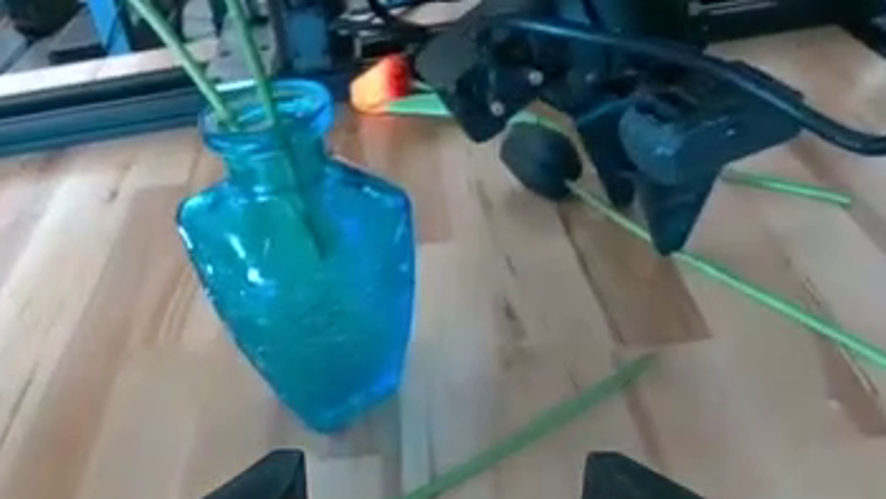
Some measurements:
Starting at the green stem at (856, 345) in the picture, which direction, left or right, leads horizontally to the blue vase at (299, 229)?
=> left
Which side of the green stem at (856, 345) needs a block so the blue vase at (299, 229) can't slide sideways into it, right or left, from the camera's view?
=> left
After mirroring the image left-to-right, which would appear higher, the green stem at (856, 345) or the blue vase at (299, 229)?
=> the blue vase
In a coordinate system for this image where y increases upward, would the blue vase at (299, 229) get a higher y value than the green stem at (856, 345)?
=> yes
